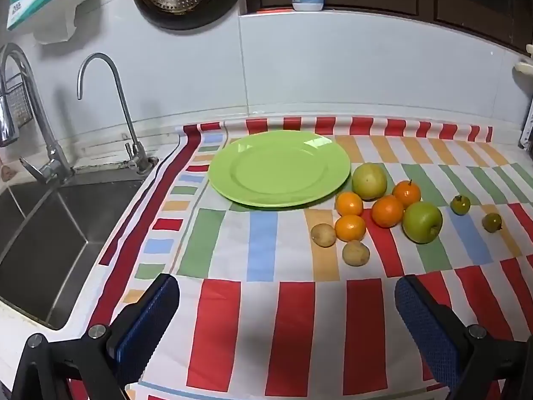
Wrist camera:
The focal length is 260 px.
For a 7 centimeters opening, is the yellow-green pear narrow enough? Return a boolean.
True
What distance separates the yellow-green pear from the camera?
Approximately 32.5 centimeters
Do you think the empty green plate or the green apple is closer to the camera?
The green apple
